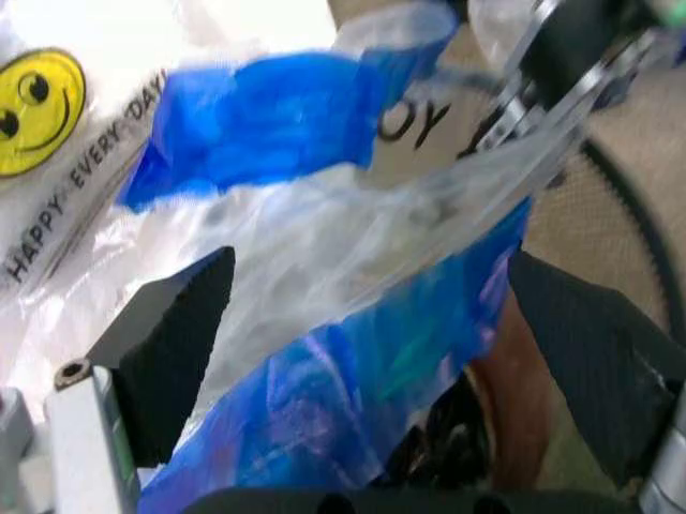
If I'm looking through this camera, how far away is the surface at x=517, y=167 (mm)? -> approximately 179 millimeters
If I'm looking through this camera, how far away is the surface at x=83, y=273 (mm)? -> approximately 380 millimeters
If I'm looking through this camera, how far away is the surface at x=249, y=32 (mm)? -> approximately 557 millimeters
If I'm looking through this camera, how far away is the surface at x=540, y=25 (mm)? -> approximately 156 millimeters
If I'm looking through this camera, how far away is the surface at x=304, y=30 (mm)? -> approximately 665 millimeters
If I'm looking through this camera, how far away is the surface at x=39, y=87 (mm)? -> approximately 321 millimeters
